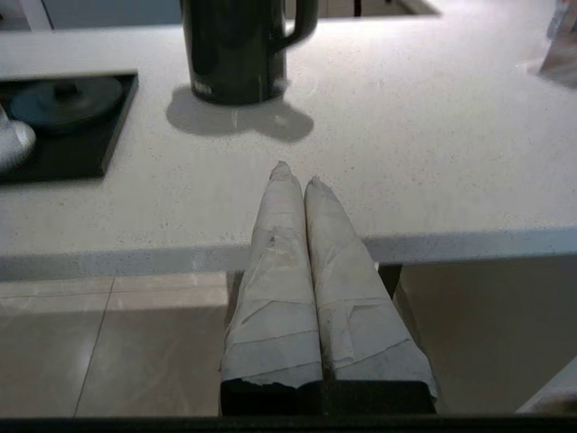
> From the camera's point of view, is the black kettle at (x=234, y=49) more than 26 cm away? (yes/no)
Yes
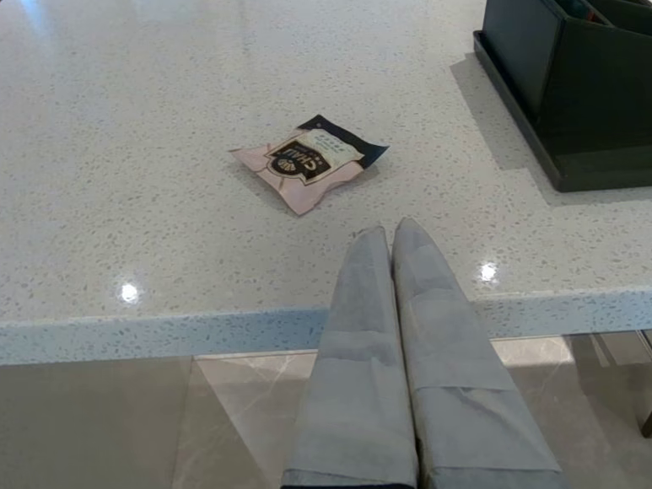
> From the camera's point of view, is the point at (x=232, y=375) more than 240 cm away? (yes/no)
No
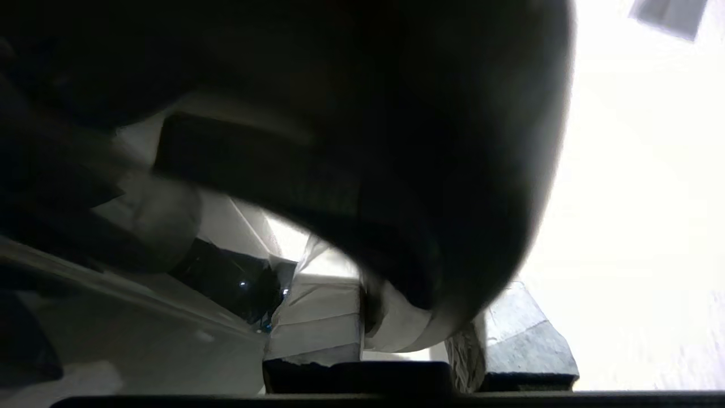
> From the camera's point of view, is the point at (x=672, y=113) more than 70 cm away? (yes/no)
No
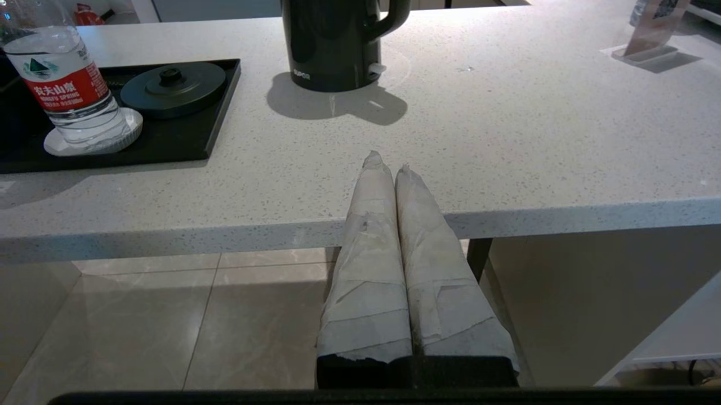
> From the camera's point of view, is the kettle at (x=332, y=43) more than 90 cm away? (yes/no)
No
